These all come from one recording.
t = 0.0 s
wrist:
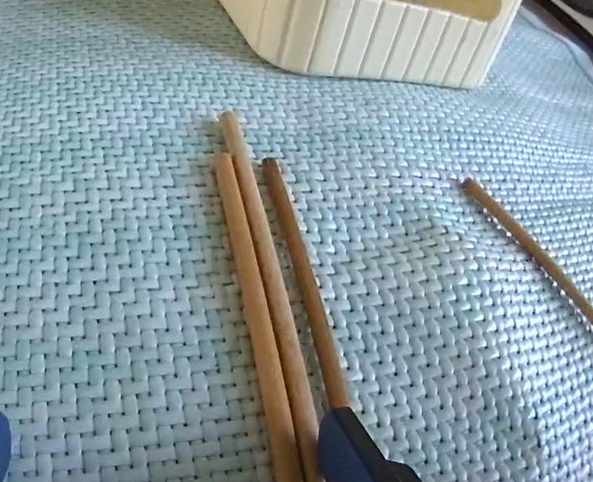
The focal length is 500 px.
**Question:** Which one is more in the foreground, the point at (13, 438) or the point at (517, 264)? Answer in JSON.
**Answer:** {"value": "point at (13, 438)"}

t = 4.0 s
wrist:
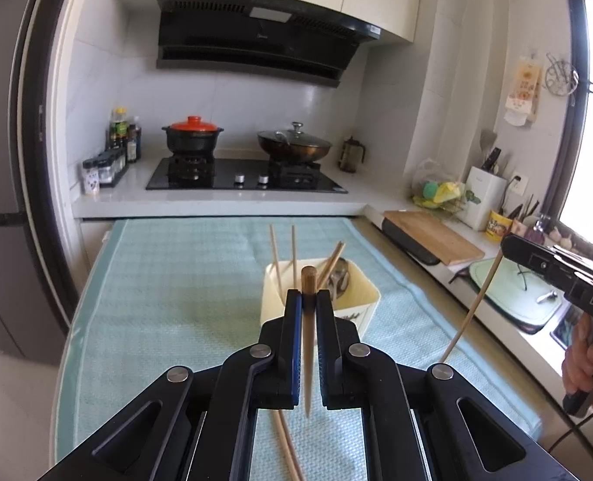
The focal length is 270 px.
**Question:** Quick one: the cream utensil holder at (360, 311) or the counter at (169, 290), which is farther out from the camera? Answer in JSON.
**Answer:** {"value": "counter"}

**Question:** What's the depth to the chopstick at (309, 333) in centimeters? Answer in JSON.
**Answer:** {"value_cm": 11.9}

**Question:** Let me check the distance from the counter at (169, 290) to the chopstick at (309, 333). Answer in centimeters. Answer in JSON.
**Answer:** {"value_cm": 47.3}

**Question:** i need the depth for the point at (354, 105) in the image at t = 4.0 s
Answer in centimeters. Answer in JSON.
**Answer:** {"value_cm": 134.2}

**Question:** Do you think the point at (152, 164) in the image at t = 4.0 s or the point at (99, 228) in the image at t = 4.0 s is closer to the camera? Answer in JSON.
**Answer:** {"value": "point at (99, 228) in the image at t = 4.0 s"}

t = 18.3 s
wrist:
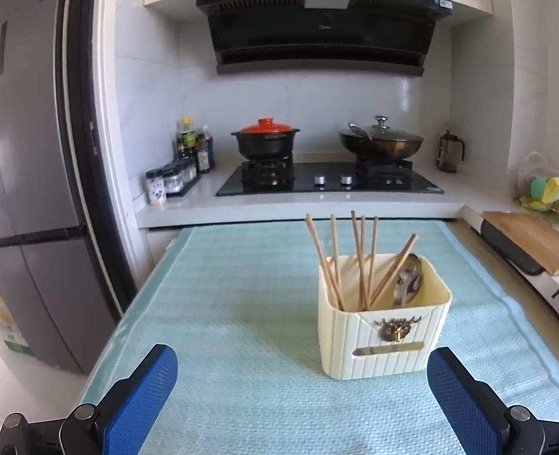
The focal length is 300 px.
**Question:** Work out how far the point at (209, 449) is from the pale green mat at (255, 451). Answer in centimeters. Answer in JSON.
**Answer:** {"value_cm": 5.6}

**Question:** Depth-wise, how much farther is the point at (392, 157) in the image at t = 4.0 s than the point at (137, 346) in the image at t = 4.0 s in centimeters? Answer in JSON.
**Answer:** {"value_cm": 76.4}

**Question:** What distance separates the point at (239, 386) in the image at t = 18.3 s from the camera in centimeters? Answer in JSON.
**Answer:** {"value_cm": 36.5}

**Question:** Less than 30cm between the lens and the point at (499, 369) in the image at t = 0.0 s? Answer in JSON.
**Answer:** {"value": true}

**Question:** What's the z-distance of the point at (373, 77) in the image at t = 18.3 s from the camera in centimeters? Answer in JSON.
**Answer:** {"value_cm": 118.8}

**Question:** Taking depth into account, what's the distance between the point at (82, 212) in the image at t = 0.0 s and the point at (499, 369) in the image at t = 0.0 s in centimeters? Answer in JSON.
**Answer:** {"value_cm": 15.3}

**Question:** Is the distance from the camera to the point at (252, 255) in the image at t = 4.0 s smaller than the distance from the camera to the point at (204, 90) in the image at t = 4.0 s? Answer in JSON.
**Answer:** {"value": true}

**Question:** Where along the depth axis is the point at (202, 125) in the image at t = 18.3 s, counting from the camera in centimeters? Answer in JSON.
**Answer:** {"value_cm": 130.0}

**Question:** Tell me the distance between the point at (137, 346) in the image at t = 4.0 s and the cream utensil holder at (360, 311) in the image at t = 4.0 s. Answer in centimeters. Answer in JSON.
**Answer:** {"value_cm": 36.8}

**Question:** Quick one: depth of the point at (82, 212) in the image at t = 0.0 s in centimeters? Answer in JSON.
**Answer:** {"value_cm": 15.5}

